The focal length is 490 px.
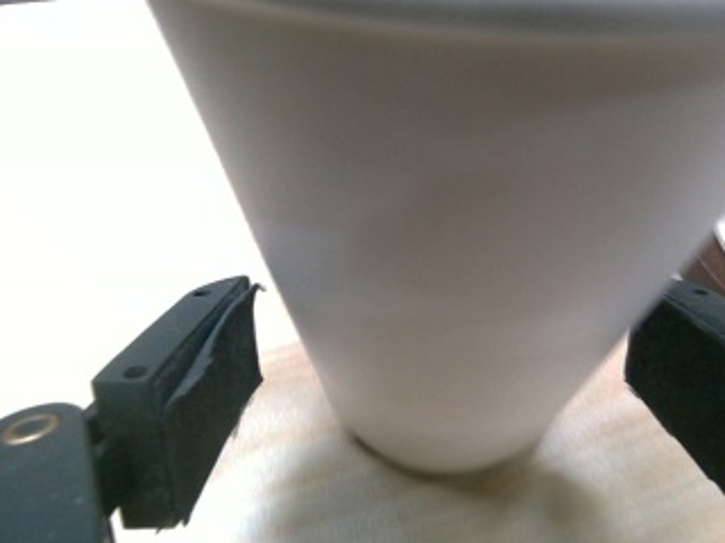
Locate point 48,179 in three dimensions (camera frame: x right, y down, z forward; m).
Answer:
(-0.127, -0.037, 0.207)

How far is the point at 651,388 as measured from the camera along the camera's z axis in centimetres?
8.2

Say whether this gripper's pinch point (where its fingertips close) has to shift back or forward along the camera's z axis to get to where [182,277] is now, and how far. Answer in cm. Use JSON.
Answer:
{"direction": "forward", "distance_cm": 5.4}

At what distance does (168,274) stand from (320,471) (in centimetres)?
8.6

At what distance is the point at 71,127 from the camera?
0.23m

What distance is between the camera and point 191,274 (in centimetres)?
16.7

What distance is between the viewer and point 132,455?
2.65 inches

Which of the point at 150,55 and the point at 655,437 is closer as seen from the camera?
the point at 655,437

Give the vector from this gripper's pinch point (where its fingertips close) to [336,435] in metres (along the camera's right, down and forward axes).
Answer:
(-0.024, 0.034, 0.013)

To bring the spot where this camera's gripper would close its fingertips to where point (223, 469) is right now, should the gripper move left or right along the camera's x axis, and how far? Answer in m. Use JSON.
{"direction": "left", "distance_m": 0.051}

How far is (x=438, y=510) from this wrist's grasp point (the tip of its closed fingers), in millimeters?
48

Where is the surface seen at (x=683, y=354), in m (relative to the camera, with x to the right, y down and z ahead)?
(0.051, 0.013, 0.074)

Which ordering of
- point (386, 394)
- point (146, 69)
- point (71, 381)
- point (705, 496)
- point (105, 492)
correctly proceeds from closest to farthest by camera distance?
point (105, 492) → point (386, 394) → point (705, 496) → point (71, 381) → point (146, 69)

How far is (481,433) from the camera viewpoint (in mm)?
100

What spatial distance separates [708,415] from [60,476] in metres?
0.08

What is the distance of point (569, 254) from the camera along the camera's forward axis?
46 millimetres

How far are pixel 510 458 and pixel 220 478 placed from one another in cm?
7.1

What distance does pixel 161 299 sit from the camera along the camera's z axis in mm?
160

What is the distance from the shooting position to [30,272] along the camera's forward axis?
0.17 metres

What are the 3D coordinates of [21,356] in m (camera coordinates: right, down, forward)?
(-0.098, 0.025, 0.148)

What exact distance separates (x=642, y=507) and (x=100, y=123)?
0.26 m

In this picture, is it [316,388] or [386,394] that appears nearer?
[386,394]

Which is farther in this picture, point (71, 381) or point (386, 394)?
point (71, 381)

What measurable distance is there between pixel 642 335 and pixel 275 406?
3.57 inches

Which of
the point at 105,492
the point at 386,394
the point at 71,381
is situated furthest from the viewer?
the point at 71,381

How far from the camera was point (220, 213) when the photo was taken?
0.19 metres

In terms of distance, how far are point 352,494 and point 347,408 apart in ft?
0.08
